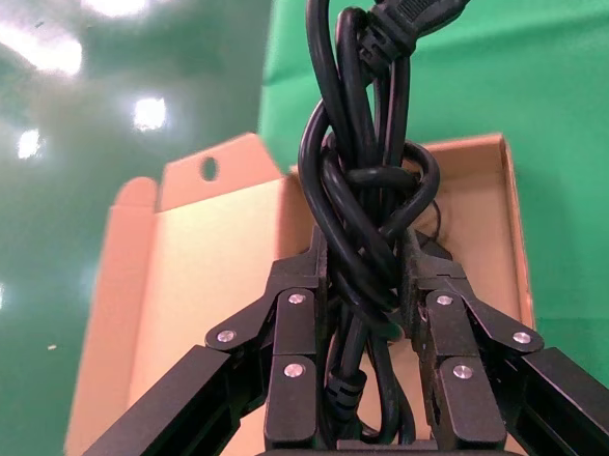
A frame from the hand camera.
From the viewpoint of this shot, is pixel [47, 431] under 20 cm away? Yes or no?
No

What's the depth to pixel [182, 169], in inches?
Roughly 19.7 in.

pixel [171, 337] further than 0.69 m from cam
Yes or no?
No

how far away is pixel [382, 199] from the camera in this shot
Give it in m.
Depth: 0.149 m.

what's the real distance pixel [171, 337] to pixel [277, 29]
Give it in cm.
Around 35.0 cm, point to point.

